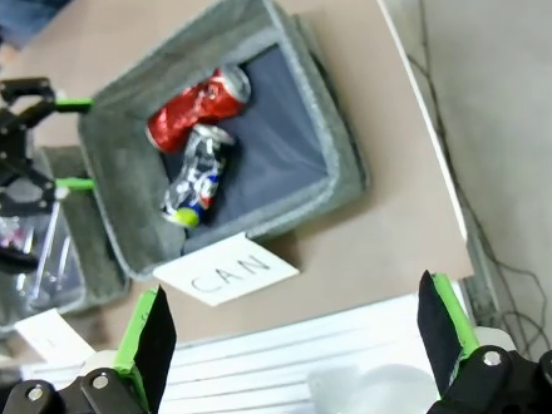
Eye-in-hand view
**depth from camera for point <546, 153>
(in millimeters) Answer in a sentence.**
The estimated depth of point <546, 153> from the camera is 1041 millimeters.

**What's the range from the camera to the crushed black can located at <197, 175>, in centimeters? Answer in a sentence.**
In this image, the depth of the crushed black can located at <197, 175> is roughly 50.3 centimeters.

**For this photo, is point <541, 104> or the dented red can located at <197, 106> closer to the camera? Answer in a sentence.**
Depth-wise, of point <541, 104> and the dented red can located at <197, 106>, the nearer is the dented red can located at <197, 106>.

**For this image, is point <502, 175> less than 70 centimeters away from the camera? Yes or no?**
no

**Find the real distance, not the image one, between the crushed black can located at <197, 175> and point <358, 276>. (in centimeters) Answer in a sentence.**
The distance from the crushed black can located at <197, 175> to point <358, 276> is 20.6 centimeters.

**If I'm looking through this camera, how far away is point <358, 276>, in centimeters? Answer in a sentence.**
From the lens, point <358, 276> is about 46.0 centimeters away.

